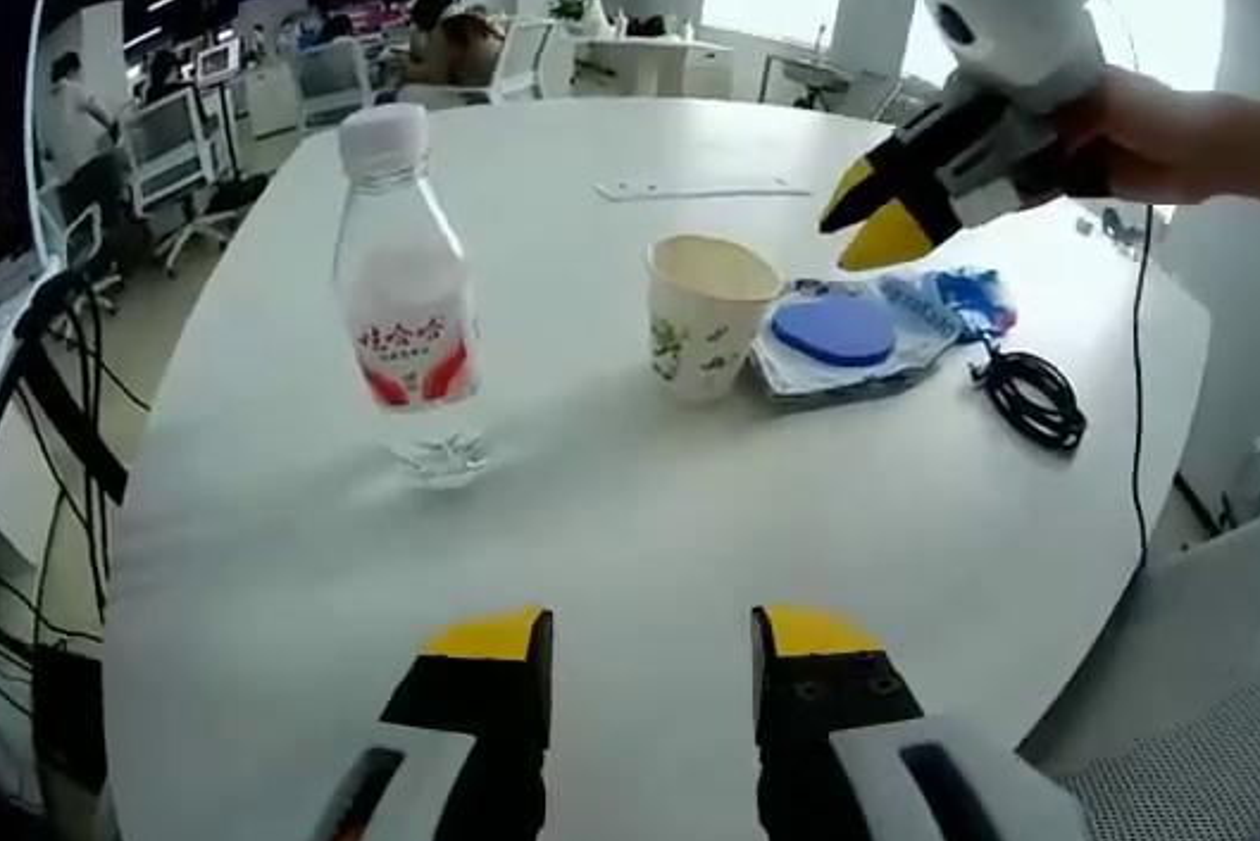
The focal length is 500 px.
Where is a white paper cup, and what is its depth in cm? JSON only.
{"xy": [699, 349], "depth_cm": 26.2}
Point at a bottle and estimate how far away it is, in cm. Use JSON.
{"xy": [403, 270], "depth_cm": 15.2}
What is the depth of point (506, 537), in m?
0.218
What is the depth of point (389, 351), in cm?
16.5
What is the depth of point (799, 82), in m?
2.594
